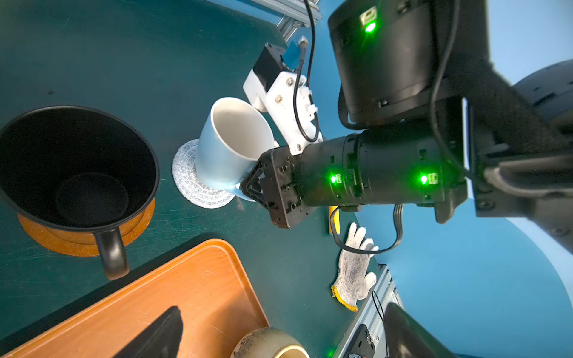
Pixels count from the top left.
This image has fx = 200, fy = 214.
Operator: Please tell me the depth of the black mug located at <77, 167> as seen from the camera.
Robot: 203mm
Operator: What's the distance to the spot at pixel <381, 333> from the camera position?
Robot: 516mm
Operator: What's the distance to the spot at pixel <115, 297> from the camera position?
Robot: 213mm
